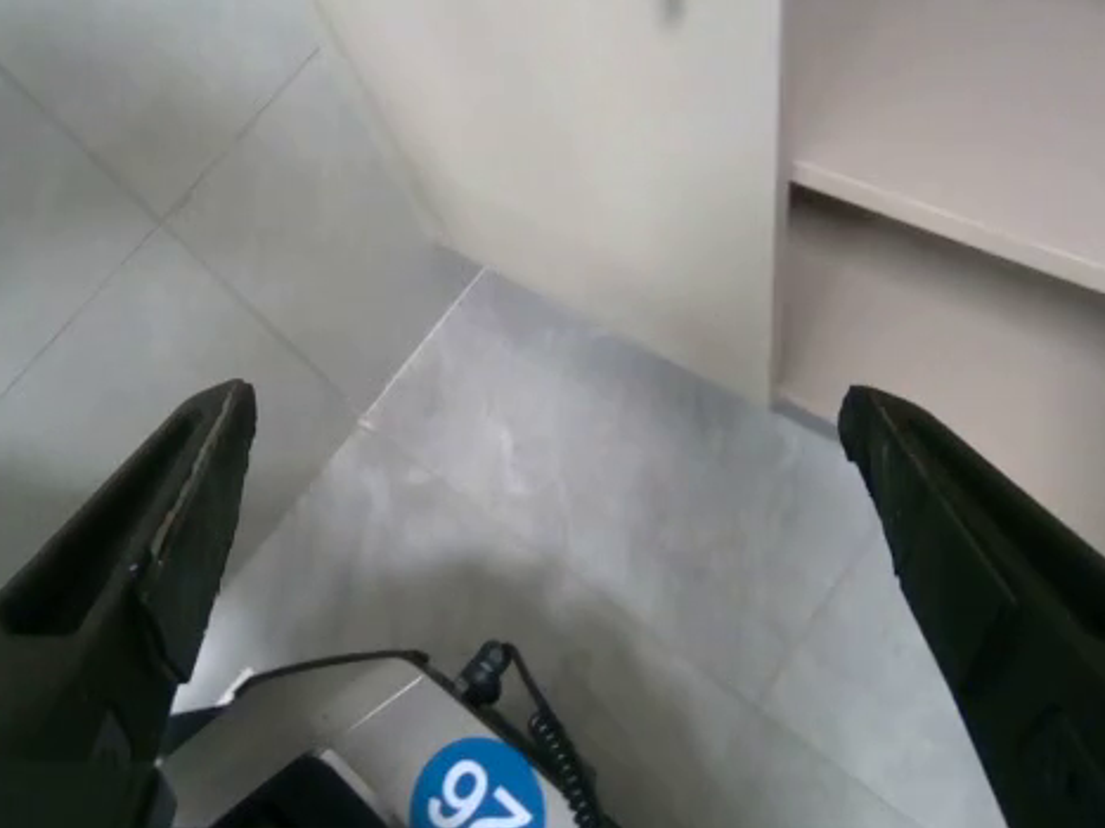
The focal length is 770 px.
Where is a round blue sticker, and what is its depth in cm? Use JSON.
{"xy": [476, 796], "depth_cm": 52.9}
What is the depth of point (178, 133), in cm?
61.3
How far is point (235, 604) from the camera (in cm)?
97.5
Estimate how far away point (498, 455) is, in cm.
91.7
